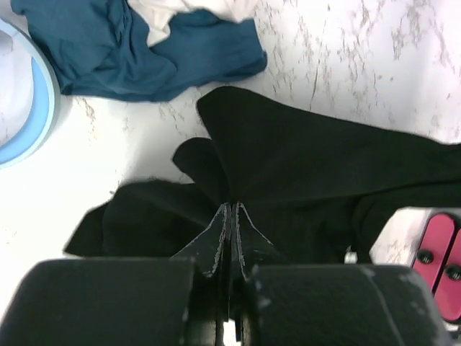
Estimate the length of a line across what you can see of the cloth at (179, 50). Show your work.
Actual size ≈ 27.6 cm
Endpoints: (42, 50), (262, 50)
Size in pixels = 262 − 42 = 220 px
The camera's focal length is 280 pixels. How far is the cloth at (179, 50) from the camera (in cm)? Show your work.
Depth = focal length × actual size ÷ size in pixels = 280 × 27.6 ÷ 220 = 35.1 cm
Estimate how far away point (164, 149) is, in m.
0.422
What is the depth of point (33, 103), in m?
0.329
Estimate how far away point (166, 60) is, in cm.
36.0
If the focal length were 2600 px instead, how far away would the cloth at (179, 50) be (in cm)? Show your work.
Depth = focal length × actual size ÷ size in pixels = 2600 × 27.6 ÷ 220 = 326.2 cm
